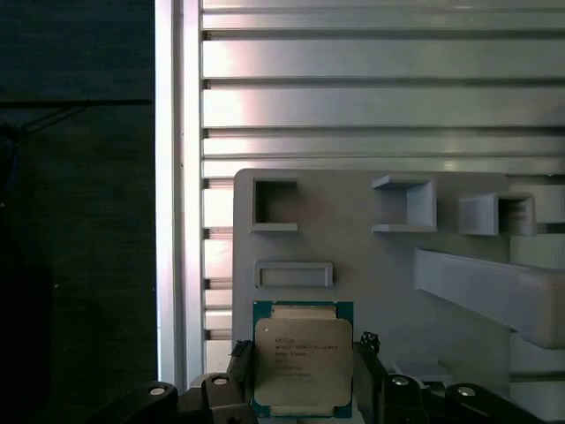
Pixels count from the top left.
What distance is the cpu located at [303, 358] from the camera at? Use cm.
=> Approximately 15.0 cm.
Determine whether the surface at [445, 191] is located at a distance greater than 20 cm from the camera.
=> Yes.
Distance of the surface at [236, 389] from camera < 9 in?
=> Yes.
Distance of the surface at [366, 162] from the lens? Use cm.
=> Approximately 27.9 cm.
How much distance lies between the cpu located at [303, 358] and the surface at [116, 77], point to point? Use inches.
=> Approximately 47.4 in.
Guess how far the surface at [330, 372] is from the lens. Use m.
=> Approximately 0.150 m.
